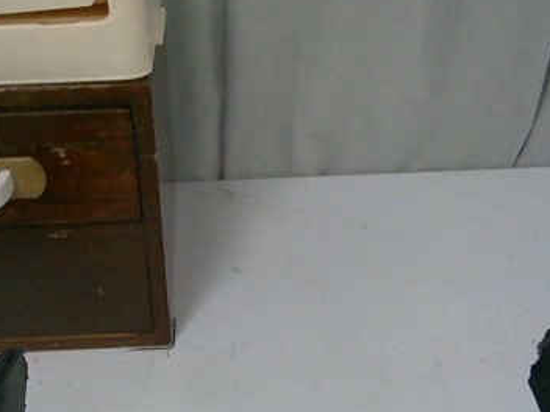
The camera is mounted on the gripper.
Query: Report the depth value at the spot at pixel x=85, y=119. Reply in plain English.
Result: The spot at pixel x=85, y=119 sits 14.7 in from the camera.
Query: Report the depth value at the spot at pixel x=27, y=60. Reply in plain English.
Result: The spot at pixel x=27, y=60 sits 13.8 in from the camera.
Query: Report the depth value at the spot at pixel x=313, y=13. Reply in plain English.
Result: The spot at pixel x=313, y=13 sits 24.2 in from the camera.
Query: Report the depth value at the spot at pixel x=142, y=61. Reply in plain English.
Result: The spot at pixel x=142, y=61 sits 14.6 in from the camera.
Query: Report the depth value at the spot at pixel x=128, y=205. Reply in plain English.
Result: The spot at pixel x=128, y=205 sits 16.1 in from the camera.
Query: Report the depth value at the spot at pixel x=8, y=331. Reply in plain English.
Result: The spot at pixel x=8, y=331 sits 17.7 in from the camera.
